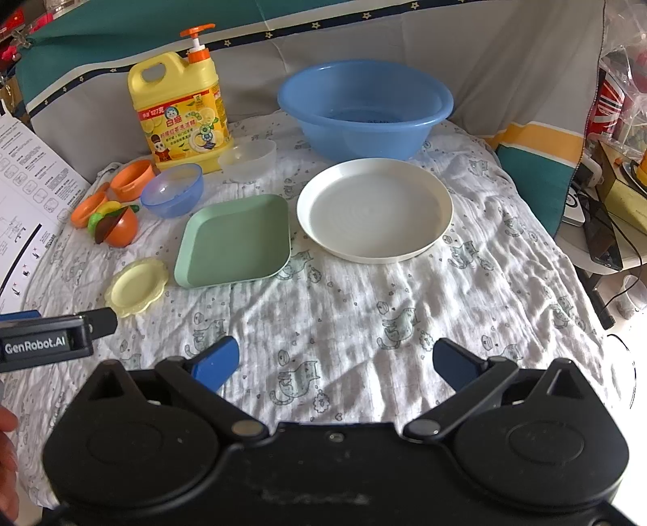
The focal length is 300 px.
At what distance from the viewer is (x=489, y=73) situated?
1.445 ft

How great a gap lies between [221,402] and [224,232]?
333mm

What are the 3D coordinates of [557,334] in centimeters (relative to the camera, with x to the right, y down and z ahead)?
(22.7, 6.9, 23.9)

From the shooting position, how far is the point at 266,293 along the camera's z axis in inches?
11.96

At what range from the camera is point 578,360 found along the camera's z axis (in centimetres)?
21.8

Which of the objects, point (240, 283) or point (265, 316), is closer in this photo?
point (265, 316)

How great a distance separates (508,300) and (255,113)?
544 millimetres

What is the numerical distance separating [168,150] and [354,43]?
1.271ft

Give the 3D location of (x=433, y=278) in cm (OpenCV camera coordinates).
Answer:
(10.0, 1.2, 29.5)

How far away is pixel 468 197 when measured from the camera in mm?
372

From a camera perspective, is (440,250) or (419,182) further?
(419,182)

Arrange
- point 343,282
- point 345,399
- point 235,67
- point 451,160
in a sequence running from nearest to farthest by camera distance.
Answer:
point 345,399, point 343,282, point 451,160, point 235,67

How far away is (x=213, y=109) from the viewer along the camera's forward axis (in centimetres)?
39.2

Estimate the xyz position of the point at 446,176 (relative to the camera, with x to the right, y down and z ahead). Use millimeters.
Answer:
(164, -133, 407)

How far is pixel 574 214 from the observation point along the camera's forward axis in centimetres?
39.1

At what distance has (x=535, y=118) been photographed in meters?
0.402

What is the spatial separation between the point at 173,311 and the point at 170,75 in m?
0.347

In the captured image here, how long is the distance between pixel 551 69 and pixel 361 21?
0.362 meters

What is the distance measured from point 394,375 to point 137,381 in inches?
8.06

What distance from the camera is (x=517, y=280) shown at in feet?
0.941

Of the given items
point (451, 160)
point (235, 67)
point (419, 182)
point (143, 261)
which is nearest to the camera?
point (143, 261)

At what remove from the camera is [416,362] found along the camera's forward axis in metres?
0.241

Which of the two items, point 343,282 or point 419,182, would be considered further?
point 419,182
